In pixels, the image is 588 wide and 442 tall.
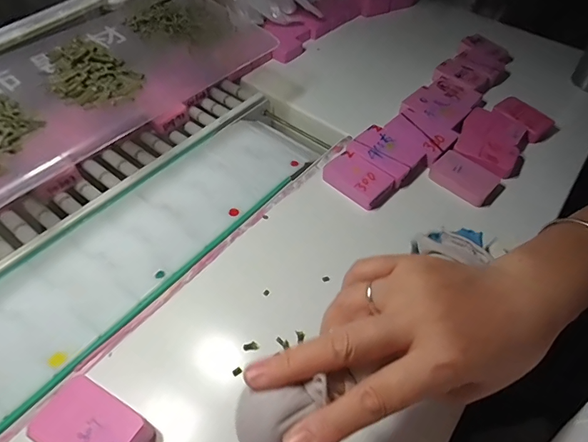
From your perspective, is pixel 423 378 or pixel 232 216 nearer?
pixel 423 378

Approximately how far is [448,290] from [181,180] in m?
0.33

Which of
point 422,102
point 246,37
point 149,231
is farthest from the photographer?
point 422,102

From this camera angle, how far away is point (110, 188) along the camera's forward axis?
46.5 centimetres

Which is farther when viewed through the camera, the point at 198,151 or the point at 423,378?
the point at 198,151

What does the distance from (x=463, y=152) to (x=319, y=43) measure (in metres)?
0.31

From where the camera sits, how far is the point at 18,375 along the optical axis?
0.34m

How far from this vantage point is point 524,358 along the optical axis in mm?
216

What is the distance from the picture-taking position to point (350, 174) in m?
0.45

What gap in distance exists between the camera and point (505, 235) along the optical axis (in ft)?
2.37

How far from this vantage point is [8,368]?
13.52 inches

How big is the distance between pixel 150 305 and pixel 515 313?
297mm

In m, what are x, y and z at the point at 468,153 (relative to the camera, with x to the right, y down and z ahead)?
(0.212, -0.082, 0.473)

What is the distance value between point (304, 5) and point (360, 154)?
1.076ft

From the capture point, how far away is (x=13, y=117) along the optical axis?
14.28 inches

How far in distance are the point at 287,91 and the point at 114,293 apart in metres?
0.35

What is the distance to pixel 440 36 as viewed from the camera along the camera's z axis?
75.0 centimetres

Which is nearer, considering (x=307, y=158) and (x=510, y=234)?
(x=307, y=158)

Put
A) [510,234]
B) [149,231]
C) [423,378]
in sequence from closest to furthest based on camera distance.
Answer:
[423,378], [149,231], [510,234]

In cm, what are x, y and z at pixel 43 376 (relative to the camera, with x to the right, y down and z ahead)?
(-19.1, 12.0, 34.0)

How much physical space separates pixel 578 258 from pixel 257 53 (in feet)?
1.26

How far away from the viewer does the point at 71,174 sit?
456mm

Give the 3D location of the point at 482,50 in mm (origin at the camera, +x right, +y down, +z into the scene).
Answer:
(301, -272, 614)
